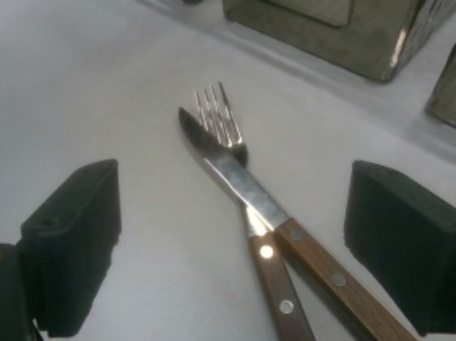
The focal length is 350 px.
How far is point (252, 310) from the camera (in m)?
0.17
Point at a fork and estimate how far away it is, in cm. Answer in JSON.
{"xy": [216, 116], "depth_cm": 24.3}
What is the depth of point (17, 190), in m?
0.23
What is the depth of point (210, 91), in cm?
25.8
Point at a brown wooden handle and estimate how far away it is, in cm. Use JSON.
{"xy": [383, 330], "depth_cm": 14.5}
